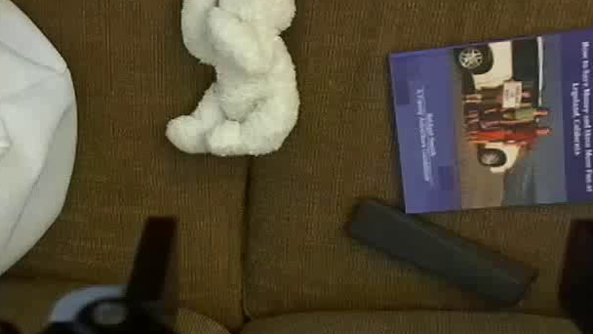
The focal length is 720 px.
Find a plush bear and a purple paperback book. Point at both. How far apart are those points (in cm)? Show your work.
Plush bear: at (248, 75), depth ≈ 63.5 cm
Purple paperback book: at (578, 128), depth ≈ 62.6 cm
Offset in the image plane ≈ 29.3 cm
Depth offset = 63.5 − 62.6 = 0.9 cm
Total distance = √(offset in the image plane² + depth offset²) = √(29.3² + 0.9²) = 29.3 cm
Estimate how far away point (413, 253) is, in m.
0.690
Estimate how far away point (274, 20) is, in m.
0.638
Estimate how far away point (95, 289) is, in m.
0.773
